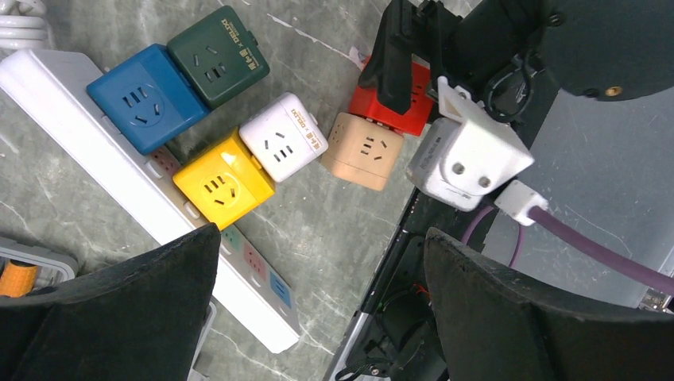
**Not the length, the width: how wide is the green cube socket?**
About 5.8 cm

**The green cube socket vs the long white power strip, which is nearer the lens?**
The long white power strip

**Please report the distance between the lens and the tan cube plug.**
About 31.0 cm

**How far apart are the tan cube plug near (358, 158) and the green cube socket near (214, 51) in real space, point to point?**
About 14.5 cm

